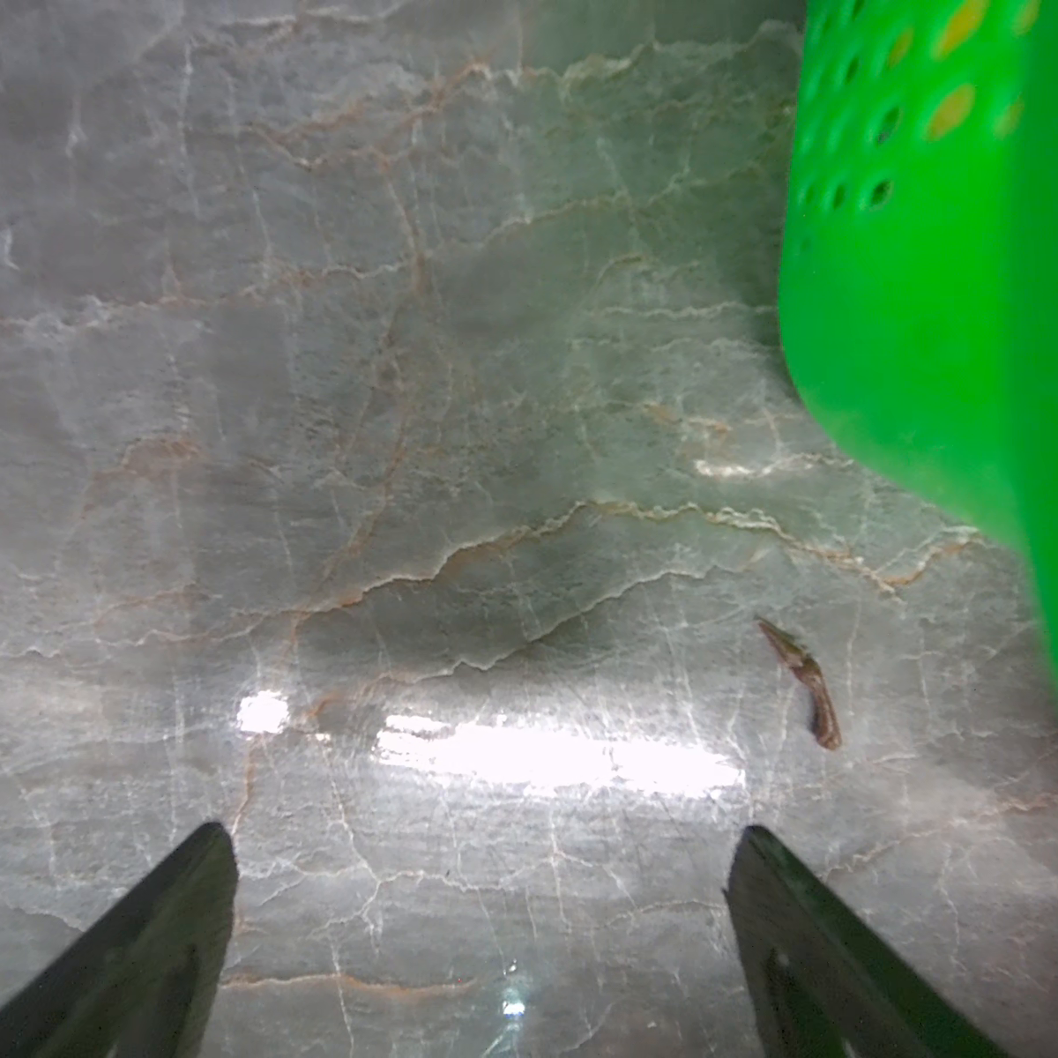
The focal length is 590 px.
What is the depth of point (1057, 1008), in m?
0.151
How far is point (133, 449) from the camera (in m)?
0.112
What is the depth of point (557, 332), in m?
0.112
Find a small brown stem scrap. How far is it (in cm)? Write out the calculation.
Pixel: (792, 651)
Edges: (780, 628), (839, 746)
Apparent size = sqrt((839 - 780)^2 + (746 - 628)^2) = 132 px
Actual size: about 3.0 cm
Depth = focal length * actual size / apparent size = 590 * 3.0 / 132 = 13.4 cm
